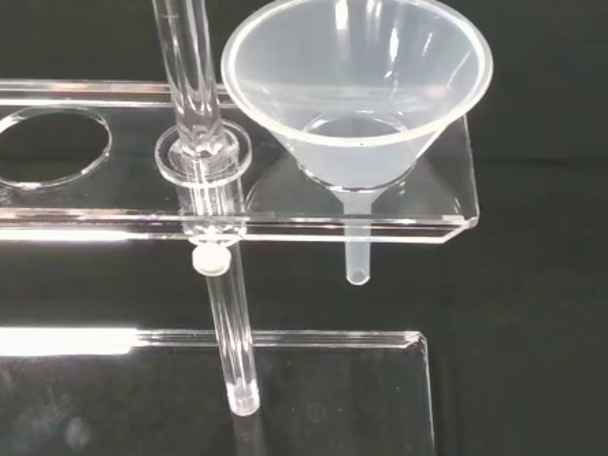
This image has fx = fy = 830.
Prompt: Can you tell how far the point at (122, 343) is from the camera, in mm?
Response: Close to 472 millimetres.

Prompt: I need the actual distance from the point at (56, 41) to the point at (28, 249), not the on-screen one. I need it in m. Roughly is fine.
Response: ~0.22 metres

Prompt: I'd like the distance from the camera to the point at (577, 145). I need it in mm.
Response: The depth is 581 millimetres.

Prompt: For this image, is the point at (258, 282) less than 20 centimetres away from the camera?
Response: Nope

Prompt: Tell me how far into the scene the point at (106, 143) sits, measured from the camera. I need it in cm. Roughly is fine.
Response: The camera is 32 centimetres from the point at (106, 143).

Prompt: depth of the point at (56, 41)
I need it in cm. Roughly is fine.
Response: Looks like 67 centimetres.

